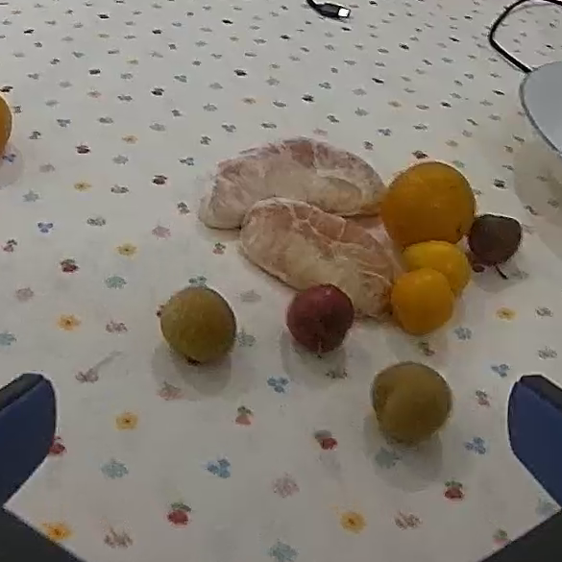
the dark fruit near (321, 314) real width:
23 millimeters
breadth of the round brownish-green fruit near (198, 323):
25 millimeters
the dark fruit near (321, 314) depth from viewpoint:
256 millimeters
